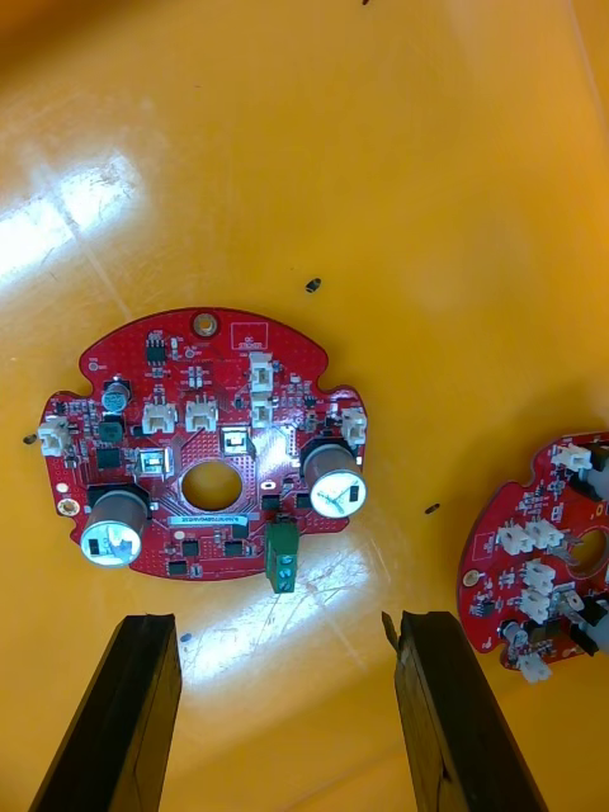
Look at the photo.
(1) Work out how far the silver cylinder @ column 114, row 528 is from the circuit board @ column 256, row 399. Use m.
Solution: 0.051 m
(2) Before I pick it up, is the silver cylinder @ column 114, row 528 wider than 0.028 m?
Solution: no
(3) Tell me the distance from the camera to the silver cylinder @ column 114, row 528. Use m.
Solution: 0.133 m
